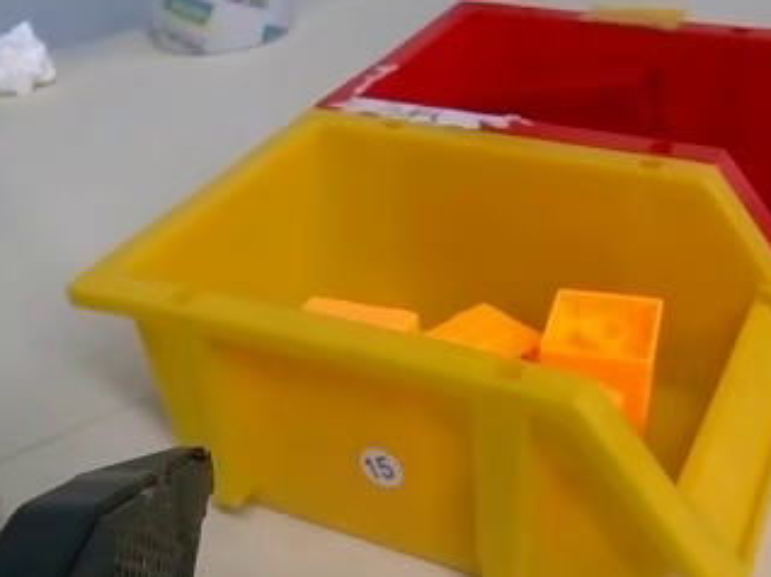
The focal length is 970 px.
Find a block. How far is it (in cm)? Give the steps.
Position in the image: (602, 335)
Edge pixels: (542, 351), (652, 366)
Span in pixels = √((652 − 542)² + (366 − 351)²) = 111 px
Physical span ≈ 3.0 cm
Depth = focal length × physical span / span in pixels = 970 × 3.0 / 111 = 26.2 cm
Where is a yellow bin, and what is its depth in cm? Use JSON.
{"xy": [495, 469], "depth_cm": 21.8}
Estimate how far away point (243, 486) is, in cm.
27.4
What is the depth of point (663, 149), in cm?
28.0
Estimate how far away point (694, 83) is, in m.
0.367
